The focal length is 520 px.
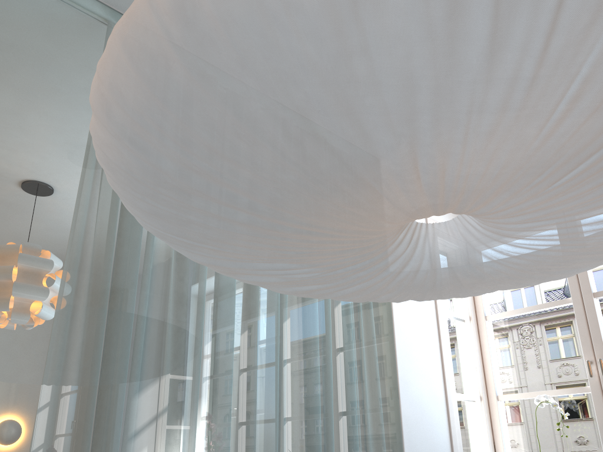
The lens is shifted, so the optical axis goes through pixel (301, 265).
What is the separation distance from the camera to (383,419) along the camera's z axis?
263 cm

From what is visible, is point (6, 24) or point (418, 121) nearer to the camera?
point (418, 121)

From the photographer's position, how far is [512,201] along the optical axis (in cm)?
93

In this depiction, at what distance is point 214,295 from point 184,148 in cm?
131

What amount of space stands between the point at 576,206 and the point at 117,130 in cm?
83

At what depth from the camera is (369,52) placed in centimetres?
65

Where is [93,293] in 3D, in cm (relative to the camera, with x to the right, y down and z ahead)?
(-71, 10, 178)

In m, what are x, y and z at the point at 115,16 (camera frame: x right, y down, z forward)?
(-0.77, -1.03, 2.16)

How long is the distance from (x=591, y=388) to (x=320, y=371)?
65.7 inches

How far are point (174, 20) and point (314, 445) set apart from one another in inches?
76.6

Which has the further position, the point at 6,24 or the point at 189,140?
the point at 6,24

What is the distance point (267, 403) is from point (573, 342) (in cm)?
6210

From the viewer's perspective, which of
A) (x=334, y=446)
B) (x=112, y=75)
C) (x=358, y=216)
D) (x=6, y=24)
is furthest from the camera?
(x=334, y=446)

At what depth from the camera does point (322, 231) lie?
103cm

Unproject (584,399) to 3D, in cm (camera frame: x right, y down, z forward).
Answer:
(2955, 1402, 5439)

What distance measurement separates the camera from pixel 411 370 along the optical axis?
9.57ft

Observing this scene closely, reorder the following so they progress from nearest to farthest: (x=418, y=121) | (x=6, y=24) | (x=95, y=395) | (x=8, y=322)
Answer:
(x=418, y=121) < (x=8, y=322) < (x=95, y=395) < (x=6, y=24)

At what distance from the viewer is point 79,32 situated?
201 cm

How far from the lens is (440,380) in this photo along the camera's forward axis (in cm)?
308

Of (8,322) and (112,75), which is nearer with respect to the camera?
(112,75)

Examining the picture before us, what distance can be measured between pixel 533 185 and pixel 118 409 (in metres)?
1.45

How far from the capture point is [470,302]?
358 cm

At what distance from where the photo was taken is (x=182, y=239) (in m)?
1.19
